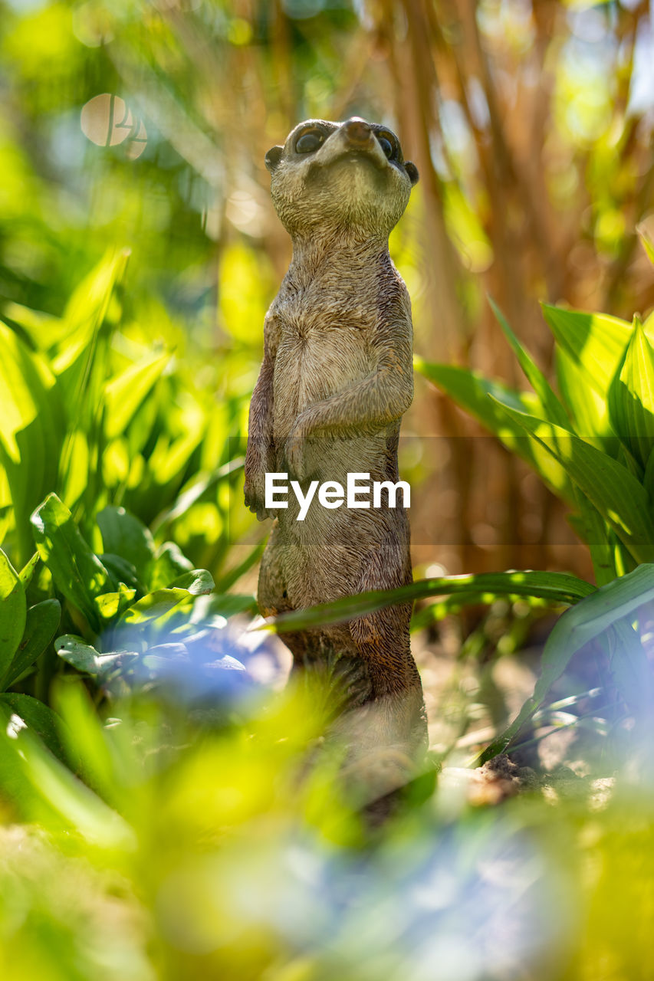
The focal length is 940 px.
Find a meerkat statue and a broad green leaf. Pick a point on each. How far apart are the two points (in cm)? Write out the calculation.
Meerkat statue: at (338, 417), depth ≈ 44.1 cm
Broad green leaf: at (438, 588), depth ≈ 43.2 cm
Offset across the image ≈ 9.2 cm
Depth offset = 44.1 - 43.2 = 0.9 cm
Distance = √(offset across the image² + depth offset²) = √(9.2² + 0.9²) = 9.2 cm
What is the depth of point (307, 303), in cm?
46.4
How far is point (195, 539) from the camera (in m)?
0.567
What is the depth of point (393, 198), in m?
0.455
